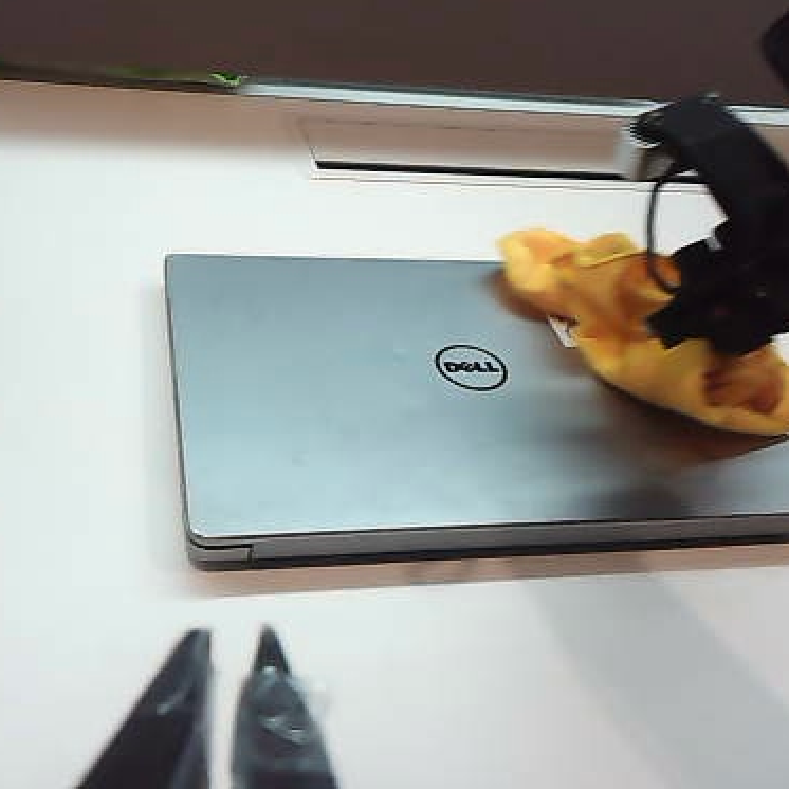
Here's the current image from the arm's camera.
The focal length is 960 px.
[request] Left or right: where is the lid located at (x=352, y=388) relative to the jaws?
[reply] right
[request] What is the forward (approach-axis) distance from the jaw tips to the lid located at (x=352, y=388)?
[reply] 343 millimetres
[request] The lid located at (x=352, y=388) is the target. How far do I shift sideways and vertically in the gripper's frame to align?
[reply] 19 millimetres right, 208 millimetres down
